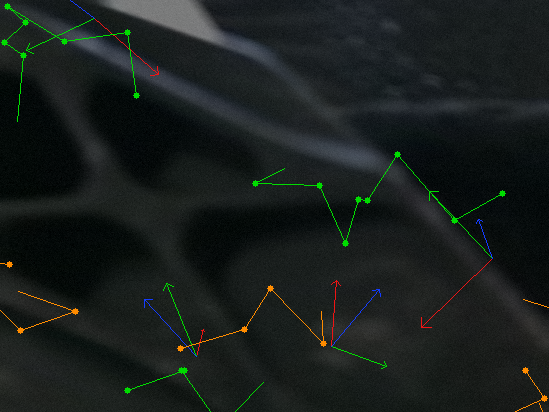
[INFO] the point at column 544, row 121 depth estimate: 5.9 cm
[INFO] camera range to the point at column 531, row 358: 5.2 cm
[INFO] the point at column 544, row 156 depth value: 5.9 cm
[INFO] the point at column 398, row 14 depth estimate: 7.3 cm
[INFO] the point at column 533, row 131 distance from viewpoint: 5.9 cm
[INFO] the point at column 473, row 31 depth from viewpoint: 7.2 cm
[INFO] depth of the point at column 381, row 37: 7.3 cm
